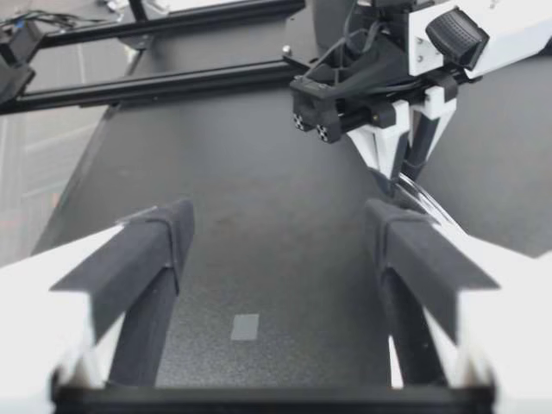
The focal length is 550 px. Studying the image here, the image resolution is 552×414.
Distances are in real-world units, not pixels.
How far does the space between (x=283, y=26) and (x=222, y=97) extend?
163 millimetres

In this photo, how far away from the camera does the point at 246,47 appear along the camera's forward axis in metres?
0.70

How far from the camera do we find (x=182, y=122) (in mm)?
606

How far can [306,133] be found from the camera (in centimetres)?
54.7

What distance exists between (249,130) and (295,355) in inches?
10.76

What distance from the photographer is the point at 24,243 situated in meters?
0.52

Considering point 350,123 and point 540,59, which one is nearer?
point 350,123

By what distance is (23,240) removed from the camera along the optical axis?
52.6 cm

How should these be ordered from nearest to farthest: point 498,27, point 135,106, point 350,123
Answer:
point 498,27, point 350,123, point 135,106

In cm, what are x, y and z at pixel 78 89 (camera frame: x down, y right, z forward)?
(-15.5, -23.9, 67.6)

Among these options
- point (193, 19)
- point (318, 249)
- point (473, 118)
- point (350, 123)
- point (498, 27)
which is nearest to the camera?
point (498, 27)

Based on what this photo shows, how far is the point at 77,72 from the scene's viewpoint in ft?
2.46

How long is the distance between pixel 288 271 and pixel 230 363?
0.283 feet

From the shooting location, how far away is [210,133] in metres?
0.58

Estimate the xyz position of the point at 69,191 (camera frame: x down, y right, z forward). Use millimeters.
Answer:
(-23, -207, 557)

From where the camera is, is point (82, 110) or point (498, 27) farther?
point (82, 110)

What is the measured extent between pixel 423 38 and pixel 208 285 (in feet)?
0.78

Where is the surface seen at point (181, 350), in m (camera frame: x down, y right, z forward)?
(0.096, -0.065, 0.390)

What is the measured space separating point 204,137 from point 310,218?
0.578 feet

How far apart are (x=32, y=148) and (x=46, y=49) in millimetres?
250

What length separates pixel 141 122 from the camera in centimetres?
62.5

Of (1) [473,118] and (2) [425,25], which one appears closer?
(2) [425,25]

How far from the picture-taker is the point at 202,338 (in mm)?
394
